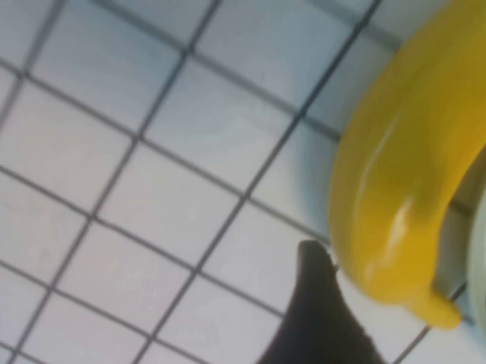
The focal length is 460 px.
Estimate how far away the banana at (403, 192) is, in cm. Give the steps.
True size ≈ 10.0 cm
Opposite edges: (387, 303), (428, 23)
Size in the image = sqrt((428 - 387)^2 + (303 - 23)^2) = 283 px
Distance = focal length * true size / size in the image = 460 * 10.0 / 283 = 16.3 cm
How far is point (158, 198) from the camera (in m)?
0.192
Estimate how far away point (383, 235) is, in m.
0.160
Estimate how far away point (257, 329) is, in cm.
20.8
